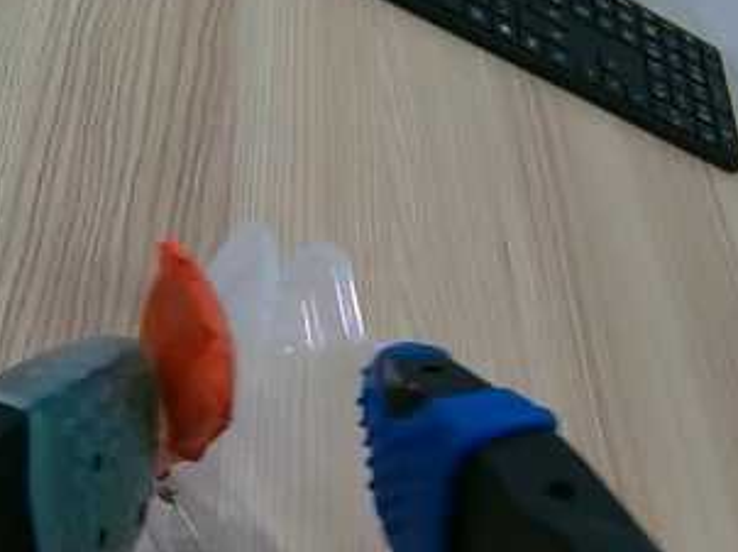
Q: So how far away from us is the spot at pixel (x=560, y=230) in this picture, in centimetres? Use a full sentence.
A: The spot at pixel (x=560, y=230) has a depth from the camera of 48.7 centimetres.
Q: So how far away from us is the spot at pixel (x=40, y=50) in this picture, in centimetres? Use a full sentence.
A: The spot at pixel (x=40, y=50) has a depth from the camera of 37.6 centimetres.
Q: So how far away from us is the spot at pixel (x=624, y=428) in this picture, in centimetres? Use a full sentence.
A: The spot at pixel (x=624, y=428) has a depth from the camera of 41.9 centimetres.
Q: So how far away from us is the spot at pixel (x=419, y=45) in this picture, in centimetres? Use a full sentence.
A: The spot at pixel (x=419, y=45) has a depth from the camera of 52.2 centimetres.
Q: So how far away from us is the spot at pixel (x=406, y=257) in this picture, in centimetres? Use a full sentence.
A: The spot at pixel (x=406, y=257) has a depth from the camera of 41.5 centimetres.
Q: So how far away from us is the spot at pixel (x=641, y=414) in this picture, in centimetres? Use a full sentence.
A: The spot at pixel (x=641, y=414) has a depth from the camera of 43.3 centimetres.
